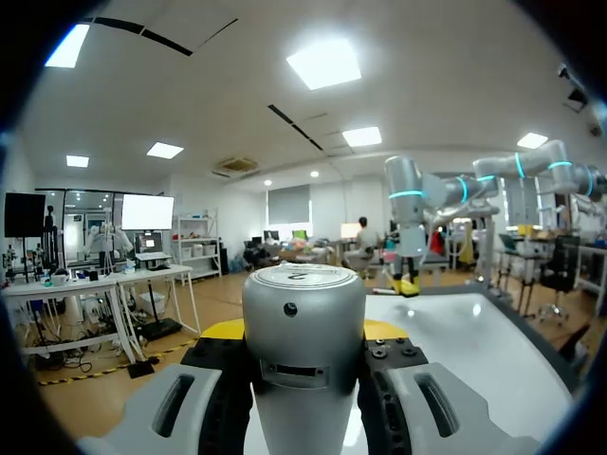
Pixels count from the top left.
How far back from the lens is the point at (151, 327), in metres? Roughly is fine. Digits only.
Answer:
1.52
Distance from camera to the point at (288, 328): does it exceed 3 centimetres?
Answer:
yes
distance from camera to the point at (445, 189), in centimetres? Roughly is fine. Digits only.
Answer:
51
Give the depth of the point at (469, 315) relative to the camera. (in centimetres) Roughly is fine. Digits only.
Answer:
42
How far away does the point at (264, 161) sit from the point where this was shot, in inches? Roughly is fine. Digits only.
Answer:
162
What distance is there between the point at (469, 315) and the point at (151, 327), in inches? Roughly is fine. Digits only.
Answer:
101
